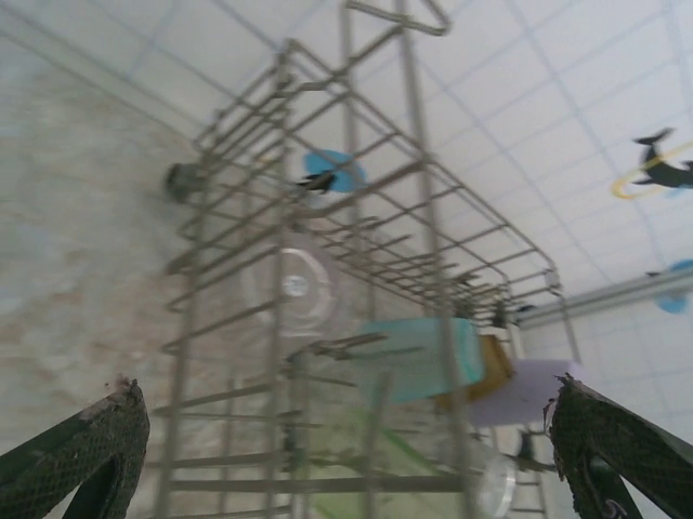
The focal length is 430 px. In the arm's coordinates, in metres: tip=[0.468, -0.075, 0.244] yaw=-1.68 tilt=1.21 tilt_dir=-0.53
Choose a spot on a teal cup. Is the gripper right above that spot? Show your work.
Teal cup: at (422, 357)
Spot straight below the gripper: (34, 472)
Gap right in the image: about 0.221 m
Gap up in the image: about 0.094 m
Image right, in the arm's axes = (cos(yaw), sin(yaw)) = (cos(-1.68), sin(-1.68)) = (-0.109, -0.994)
Image up, in the arm's axes = (-sin(yaw), cos(yaw)) = (0.994, -0.109)
Move = gap right * image right + gap up * image up = 0.221 * (-0.109, -0.994) + 0.094 * (0.994, -0.109) = (0.069, -0.230) m
Goal = tip + move = (0.468, -0.075) + (0.069, -0.230) = (0.537, -0.305) m
Distance to move = sqrt(0.069^2 + (-0.230)^2) = 0.240 m
Lined up (within 0.02 m)? 0.240 >= 0.02, so no
